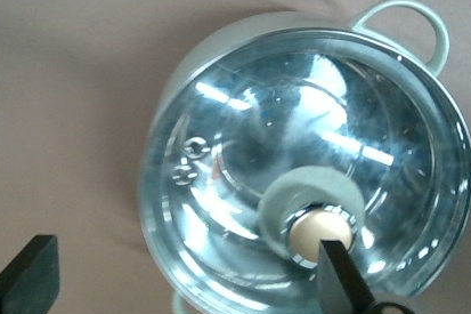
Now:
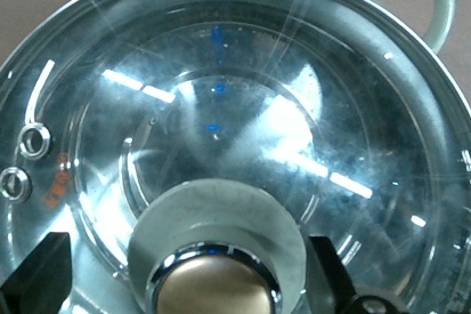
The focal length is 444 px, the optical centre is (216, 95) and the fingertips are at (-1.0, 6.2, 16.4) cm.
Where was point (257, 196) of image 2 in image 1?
[335, 175]
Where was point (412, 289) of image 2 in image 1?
[424, 222]
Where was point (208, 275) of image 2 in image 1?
[316, 221]
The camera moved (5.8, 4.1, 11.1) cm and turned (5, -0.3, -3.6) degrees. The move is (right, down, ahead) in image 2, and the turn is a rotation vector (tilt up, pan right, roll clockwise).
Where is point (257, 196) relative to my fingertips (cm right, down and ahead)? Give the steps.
In image 1: (335, 175)
Lens distortion: small
With the camera's turn undone = (335, 175) rotated by (-5, 0.3, 3.6) degrees = (333, 223)
Shift in x = 333 − 257 = 76 px
Pixels from centre = 333 − 216 = 117 px
Depth = (focal length × move right − pixels from centre × move ahead) / shift = (444 × 5.8 − 117 × 11.1) / 76 = (2575.2 − 1298.7) / 76 = 1276.5 / 76 = 16.8 cm
Right of the camera = (x − centre x) × depth / focal length = (257 − 216) × 16.8 / 444 = 1.6 cm
Down from the camera = (y − centre y) × depth / focal length = (196 − 95) × 16.8 / 444 = 3.8 cm
Offset = (right, down, depth) − fingertips = (1.6, 3.8, 16.8) − (-1.0, 6.2, 16.4) = (2.6, -2.4, 0.4) cm
Would closing now pinch that exact spot? no
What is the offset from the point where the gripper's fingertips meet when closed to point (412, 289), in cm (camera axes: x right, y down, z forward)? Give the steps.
In image 1: (424, 222)
Lens distortion: small, but there's too little parallax to triangulate reliably
Depth ≈ 20.1 cm
Right of the camera ≈ 9.0 cm
Down from the camera ≈ 8.9 cm
Offset = (right, down, depth) − fingertips = (9.0, 8.9, 20.1) − (-1.0, 6.2, 16.4) = (10.0, 2.7, 3.7) cm
Would closing now pinch that exact spot? no
